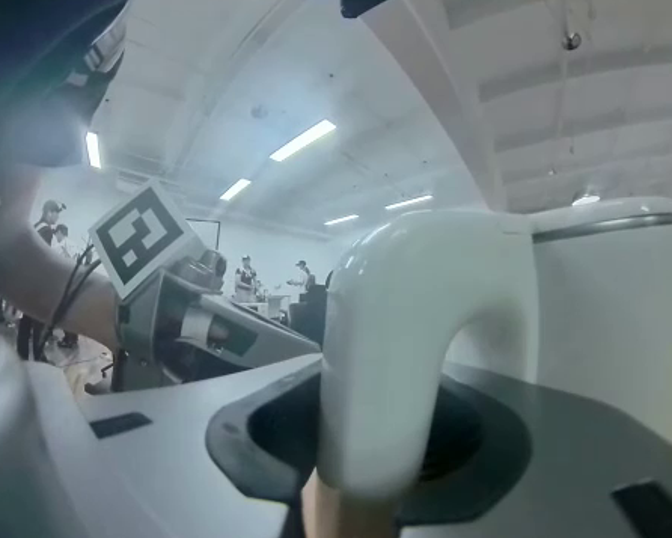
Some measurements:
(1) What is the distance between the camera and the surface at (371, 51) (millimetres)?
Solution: about 1809 mm
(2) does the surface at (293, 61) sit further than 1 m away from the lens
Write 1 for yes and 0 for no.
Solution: 1
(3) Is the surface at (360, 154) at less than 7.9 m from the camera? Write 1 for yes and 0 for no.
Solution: 1
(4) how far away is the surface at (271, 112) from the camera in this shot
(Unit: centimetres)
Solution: about 280.8 cm
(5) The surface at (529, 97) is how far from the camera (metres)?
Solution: about 1.831 m
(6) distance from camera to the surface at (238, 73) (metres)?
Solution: about 2.131 m
